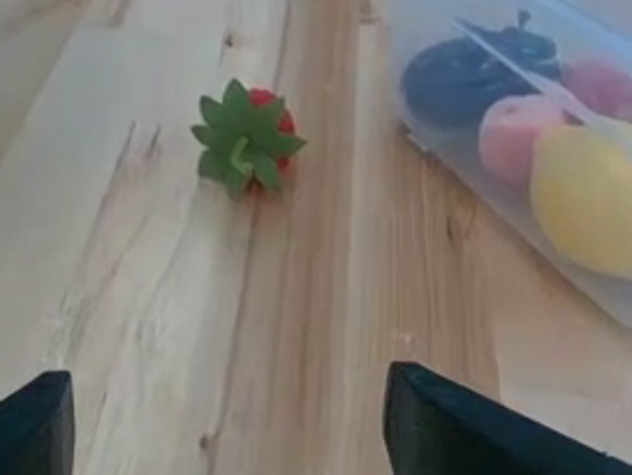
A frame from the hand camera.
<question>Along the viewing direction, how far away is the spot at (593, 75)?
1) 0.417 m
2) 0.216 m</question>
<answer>2)</answer>
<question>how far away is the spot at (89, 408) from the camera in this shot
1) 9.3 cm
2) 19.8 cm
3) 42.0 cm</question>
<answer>2)</answer>
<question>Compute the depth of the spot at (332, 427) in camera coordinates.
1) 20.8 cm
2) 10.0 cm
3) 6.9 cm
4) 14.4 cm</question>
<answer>1)</answer>
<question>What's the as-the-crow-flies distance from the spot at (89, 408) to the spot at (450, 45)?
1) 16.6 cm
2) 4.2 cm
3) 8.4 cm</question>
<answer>1)</answer>
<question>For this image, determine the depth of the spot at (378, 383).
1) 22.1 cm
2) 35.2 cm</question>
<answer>1)</answer>
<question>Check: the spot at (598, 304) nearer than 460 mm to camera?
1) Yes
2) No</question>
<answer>1)</answer>
